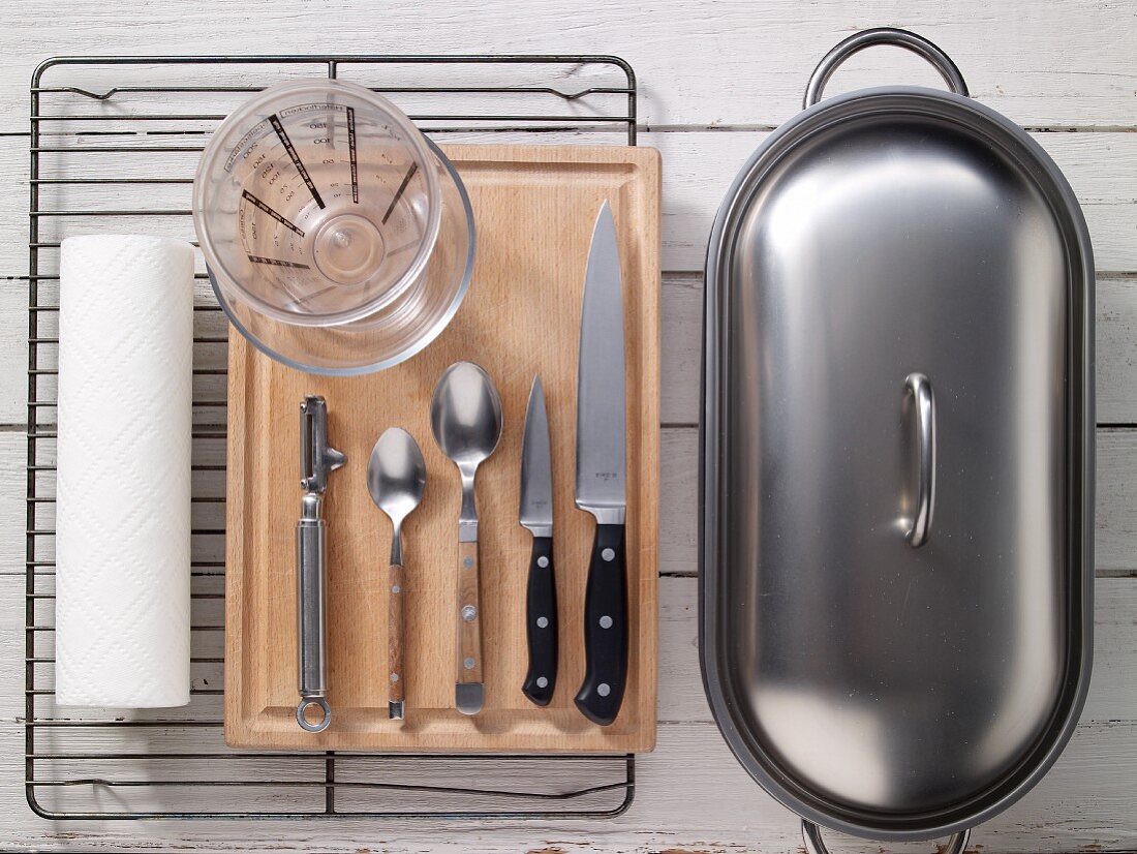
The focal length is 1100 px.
How far is the metal rack wire from me, looking through this camera in millimetres? A rough figure will do. Answer in a sentence.
Answer:
Seen from the camera, the metal rack wire lies at a depth of 666 millimetres.
For the log: distance between the roll of white paper towel at <124, 474> and the metal rack wire at <155, 180> in millimetres? A rough figure will do. Answer in a sentence.
Answer:
The segment joining the roll of white paper towel at <124, 474> and the metal rack wire at <155, 180> has a length of 184 millimetres.
distance from camera to the wooden cutting board in millimetres? A rough figure will do. Answer in a sentence.
Answer:
The z-distance from the camera to the wooden cutting board is 647 millimetres.
Please report the distance between the lens and the spot at pixel <1041, 641>. I need it in millimetres. A rough figure will do. Answer in a sentence.
Answer:
In camera coordinates, the spot at pixel <1041, 641> has a depth of 618 millimetres.
Distance, the spot at pixel <961, 714> to the wooden cutting board at <398, 396> in millimetres? A rough figure will do. Answer in a sentence.
Answer:
distance from the spot at pixel <961, 714> to the wooden cutting board at <398, 396> is roughly 369 millimetres
What is the depth value of the roll of white paper towel in millimetres? A rough figure will do. Answer in a sentence.
Answer:
From the viewpoint of this photo, the roll of white paper towel is 609 millimetres away.
Looking at this photo, what's the depth of the spot at pixel <961, 714> in millimetres? A rough figure will do. Answer in a sentence.
Answer:
The depth at the spot at pixel <961, 714> is 617 millimetres.
